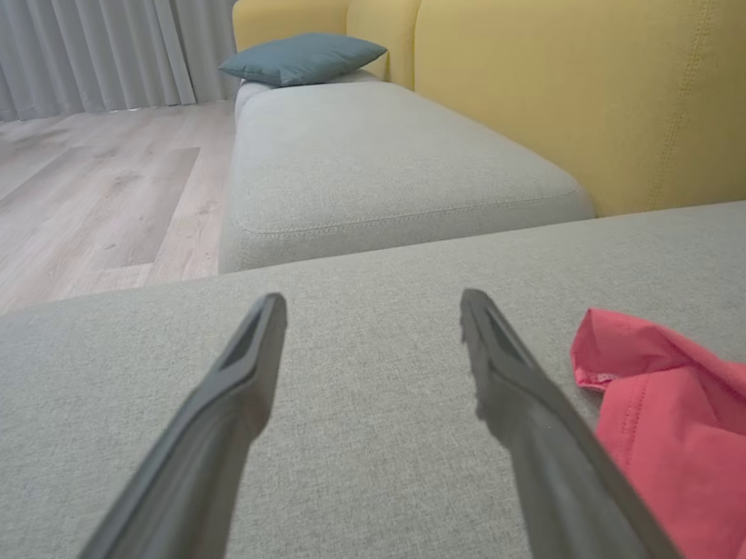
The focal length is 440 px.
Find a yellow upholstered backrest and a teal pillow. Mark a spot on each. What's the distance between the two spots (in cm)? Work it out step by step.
Yellow upholstered backrest: at (643, 50), depth ≈ 58.9 cm
Teal pillow: at (303, 59), depth ≈ 154.4 cm
Offset in the image plane ≈ 74.1 cm
Depth offset = 154.4 - 58.9 = 95.5 cm
Straight-line distance = sqrt(offset in the image plane^2 + depth offset^2) = sqrt(74.1^2 + 95.5^2) = 120.9 cm
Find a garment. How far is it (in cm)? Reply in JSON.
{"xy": [744, 444], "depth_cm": 19.7}
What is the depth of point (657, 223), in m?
0.464
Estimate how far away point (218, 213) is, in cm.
148.7
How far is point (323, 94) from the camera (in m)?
1.278
